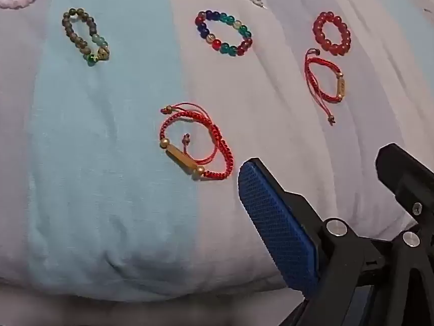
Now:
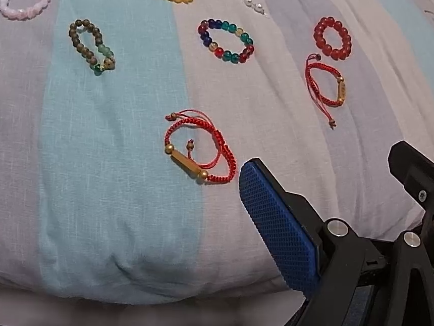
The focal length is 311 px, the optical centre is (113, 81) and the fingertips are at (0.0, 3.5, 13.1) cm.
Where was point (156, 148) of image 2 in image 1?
[150, 142]
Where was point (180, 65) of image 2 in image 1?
[177, 57]
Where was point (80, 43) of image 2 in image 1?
[74, 33]
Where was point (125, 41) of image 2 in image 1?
[120, 31]
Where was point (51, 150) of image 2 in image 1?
[41, 142]
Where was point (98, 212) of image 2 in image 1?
[90, 206]
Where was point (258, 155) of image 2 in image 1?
[257, 154]
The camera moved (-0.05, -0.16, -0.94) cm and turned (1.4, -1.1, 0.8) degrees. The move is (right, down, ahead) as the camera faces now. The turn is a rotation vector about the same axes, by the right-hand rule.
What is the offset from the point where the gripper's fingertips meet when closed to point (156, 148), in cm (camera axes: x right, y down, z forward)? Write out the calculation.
Match in image 1: (150, 142)
Lens distortion: small
Without the rotation = (150, 142) rotated by (-1.4, 1.1, -0.8) degrees = (157, 150)
Parallax in y = 150 - 148 = 2 px, too small to triangulate
Depth by eye ~ 26.0 cm
Right of the camera = (x - centre x) * depth / focal length = (156 - 113) * 26.0 / 311 = 3.6 cm
Down from the camera = (y - centre y) * depth / focal length = (148 - 81) * 26.0 / 311 = 5.6 cm
Offset = (right, down, depth) - fingertips = (3.6, 5.6, 26.0) - (0.0, 3.5, 13.1) = (3.6, 2.1, 12.9) cm
Would closing now pinch that exact spot? no
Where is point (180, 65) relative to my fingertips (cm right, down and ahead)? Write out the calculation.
Match in image 1: (177, 57)
Lens distortion: small
Without the rotation = (177, 57) rotated by (-1.4, 1.1, -0.8) degrees = (183, 64)
Parallax in x = 183 - 180 = 3 px, too small to triangulate
Depth by eye ~ 31.5 cm
Right of the camera ~ 7.0 cm
Down from the camera ~ -1.6 cm
Offset = (right, down, depth) - fingertips = (7.0, -1.6, 31.5) - (0.0, 3.5, 13.1) = (7.0, -5.1, 18.4) cm
Would closing now pinch that exact spot? no
